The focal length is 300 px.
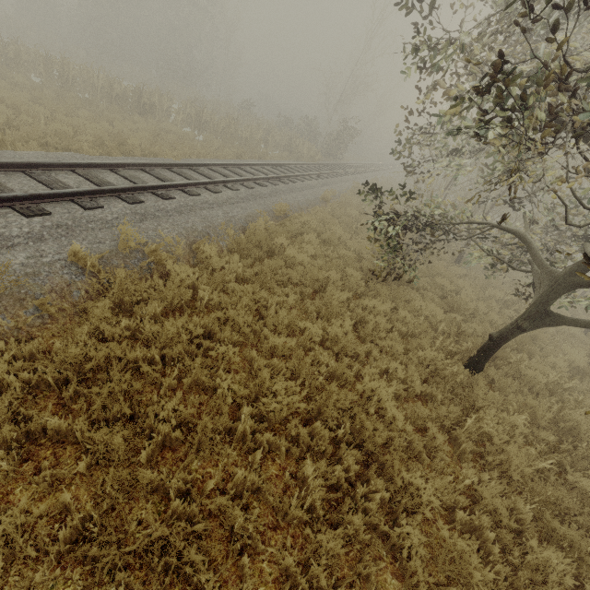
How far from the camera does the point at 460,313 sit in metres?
9.12

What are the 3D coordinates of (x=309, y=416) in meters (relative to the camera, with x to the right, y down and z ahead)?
(0.21, 1.82, 4.44)

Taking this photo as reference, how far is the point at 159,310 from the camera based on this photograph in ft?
16.2

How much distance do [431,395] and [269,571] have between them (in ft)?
13.6

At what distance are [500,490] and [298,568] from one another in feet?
10.7

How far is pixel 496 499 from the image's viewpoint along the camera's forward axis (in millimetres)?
4113

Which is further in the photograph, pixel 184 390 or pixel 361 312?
pixel 361 312

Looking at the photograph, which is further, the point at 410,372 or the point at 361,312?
the point at 361,312

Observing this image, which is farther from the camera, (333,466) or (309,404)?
(309,404)

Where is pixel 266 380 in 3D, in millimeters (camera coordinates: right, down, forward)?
(-398, 1208, 4180)

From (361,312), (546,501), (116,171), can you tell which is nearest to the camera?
(546,501)

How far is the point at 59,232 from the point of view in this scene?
538 centimetres

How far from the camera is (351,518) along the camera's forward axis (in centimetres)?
329

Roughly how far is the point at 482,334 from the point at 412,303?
2.44 m

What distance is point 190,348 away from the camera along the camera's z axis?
462 centimetres

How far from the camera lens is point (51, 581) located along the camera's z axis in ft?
7.86

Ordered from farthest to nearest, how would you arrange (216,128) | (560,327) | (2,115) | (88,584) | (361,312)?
1. (216,128)
2. (560,327)
3. (2,115)
4. (361,312)
5. (88,584)

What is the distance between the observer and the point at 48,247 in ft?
16.5

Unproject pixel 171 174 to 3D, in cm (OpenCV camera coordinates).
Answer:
(-404, -395, 968)

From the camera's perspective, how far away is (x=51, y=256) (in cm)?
486

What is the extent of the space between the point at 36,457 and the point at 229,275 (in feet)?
13.5
